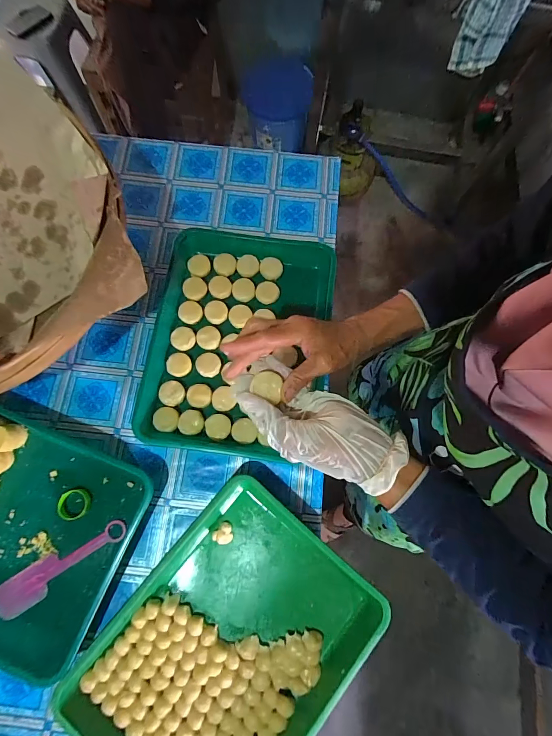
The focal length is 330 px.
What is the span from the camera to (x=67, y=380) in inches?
21.23

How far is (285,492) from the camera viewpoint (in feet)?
1.656

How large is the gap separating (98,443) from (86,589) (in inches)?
7.90

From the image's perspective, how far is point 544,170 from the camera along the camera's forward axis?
3.892 feet

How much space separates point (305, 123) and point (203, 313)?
1.199m

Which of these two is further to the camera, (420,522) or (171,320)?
(171,320)

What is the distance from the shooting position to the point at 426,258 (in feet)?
4.779

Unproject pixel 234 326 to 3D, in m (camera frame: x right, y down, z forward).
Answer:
(-0.070, -0.070, 0.556)

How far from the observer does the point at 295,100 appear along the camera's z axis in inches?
49.43

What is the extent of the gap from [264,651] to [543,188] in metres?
1.655

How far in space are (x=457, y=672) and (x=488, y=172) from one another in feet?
5.773

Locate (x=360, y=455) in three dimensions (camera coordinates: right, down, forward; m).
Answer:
(0.080, 0.083, 0.315)

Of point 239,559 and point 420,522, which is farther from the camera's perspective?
point 239,559

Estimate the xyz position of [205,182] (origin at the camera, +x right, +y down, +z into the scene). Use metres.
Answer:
(-0.136, -0.356, 0.632)

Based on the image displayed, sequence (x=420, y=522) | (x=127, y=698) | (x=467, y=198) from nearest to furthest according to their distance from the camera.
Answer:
(x=420, y=522), (x=127, y=698), (x=467, y=198)

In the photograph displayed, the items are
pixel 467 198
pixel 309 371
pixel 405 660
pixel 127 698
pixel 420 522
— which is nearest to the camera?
pixel 420 522

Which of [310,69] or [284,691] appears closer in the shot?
[284,691]

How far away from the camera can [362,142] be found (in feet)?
4.083

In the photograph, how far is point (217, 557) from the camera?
0.479 meters

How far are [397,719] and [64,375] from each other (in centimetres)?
143.1

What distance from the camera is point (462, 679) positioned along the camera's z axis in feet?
3.527

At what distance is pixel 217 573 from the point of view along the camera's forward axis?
47.3 centimetres

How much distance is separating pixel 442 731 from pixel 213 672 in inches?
44.93
